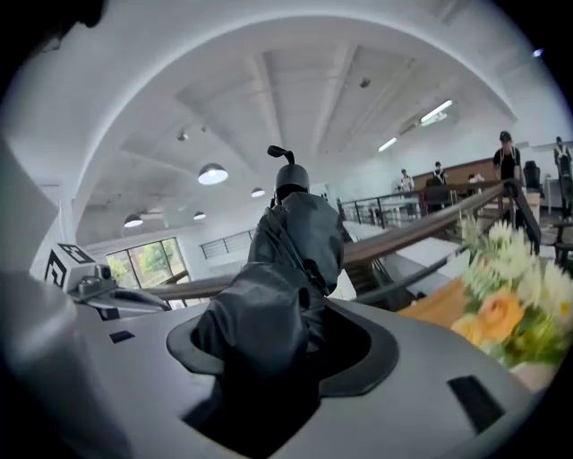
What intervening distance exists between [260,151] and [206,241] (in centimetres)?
540.6

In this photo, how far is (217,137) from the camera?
2.863 m

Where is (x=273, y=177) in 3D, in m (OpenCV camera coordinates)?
(-0.622, -2.560, 6.295)

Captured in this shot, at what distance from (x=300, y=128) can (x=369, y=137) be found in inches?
128.92

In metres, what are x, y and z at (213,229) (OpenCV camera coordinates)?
(-3.900, -0.002, 6.764)

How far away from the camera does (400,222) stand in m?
2.789

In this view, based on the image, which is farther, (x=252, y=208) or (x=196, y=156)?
(x=252, y=208)

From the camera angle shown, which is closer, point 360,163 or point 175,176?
point 175,176

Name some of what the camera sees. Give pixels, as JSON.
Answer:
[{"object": "umbrella", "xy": [291, 251]}]

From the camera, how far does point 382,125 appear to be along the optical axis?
370.4cm

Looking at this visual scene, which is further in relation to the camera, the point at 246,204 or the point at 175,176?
the point at 246,204

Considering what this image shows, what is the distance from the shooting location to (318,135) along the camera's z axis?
14.402 feet

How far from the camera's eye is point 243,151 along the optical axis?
14.208ft

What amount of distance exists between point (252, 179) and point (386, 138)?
671.4 centimetres

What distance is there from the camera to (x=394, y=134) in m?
4.289

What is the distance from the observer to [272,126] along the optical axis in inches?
134.67

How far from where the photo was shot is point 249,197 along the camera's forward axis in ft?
21.173

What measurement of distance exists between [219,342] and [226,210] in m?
7.344
